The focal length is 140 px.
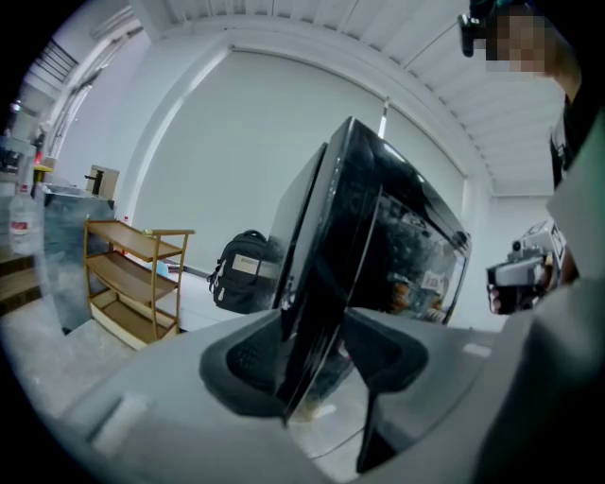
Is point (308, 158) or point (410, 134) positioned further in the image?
point (410, 134)

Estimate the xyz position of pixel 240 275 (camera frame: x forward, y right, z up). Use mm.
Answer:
(727, -374, -194)

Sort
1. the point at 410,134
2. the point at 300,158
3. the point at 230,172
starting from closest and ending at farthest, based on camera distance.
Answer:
the point at 230,172, the point at 300,158, the point at 410,134

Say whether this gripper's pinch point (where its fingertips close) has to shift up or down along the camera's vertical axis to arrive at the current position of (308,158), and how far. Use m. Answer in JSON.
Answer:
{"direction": "up", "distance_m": 0.660}

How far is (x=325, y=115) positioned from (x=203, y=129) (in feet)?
3.155

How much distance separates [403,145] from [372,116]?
0.421 meters

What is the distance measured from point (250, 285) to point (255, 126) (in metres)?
1.102

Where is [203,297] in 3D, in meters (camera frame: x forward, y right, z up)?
(0.778, -0.691, -0.376)

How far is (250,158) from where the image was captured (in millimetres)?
876

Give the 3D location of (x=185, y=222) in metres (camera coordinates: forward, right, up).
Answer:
(0.818, -0.865, 0.124)

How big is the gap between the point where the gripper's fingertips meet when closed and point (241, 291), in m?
0.737

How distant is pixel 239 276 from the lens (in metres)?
0.724

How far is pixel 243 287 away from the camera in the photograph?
2.335ft

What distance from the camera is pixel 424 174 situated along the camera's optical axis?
1.236 m

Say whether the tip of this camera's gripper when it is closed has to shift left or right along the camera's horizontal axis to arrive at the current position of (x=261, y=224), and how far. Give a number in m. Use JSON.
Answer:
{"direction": "left", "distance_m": 0.332}

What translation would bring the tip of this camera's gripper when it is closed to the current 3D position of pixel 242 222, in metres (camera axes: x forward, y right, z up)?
(0.806, -0.459, 0.174)

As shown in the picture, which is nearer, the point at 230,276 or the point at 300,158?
the point at 230,276

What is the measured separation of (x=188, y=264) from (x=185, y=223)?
0.298 metres

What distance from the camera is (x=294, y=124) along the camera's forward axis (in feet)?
2.980

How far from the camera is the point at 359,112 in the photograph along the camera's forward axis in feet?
3.306

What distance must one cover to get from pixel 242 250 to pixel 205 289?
45.6cm

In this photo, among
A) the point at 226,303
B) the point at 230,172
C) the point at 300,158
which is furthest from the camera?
the point at 300,158

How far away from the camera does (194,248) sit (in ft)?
2.808

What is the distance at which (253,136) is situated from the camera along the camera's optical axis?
2.814 ft

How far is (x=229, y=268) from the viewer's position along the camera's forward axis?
717 mm

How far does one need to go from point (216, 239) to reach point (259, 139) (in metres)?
0.776

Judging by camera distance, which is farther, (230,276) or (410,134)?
(410,134)
